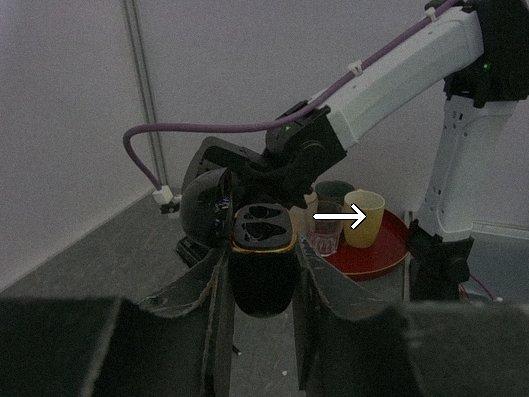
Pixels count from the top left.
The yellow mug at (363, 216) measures 7.5 cm across.
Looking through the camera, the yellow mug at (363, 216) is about 63.8 cm away.
